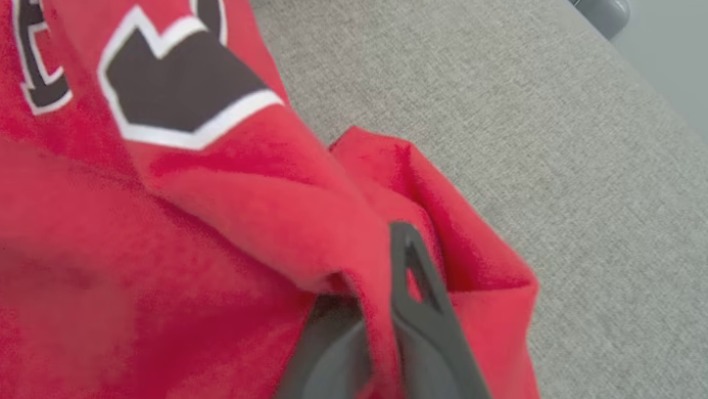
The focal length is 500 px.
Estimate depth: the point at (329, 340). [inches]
3.0
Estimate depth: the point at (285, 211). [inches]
3.4
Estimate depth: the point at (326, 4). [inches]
8.1
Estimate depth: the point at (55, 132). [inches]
5.5
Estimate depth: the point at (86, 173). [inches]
4.8
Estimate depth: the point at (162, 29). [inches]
3.6
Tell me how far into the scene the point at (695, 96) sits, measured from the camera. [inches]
20.0
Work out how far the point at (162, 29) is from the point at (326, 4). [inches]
5.1
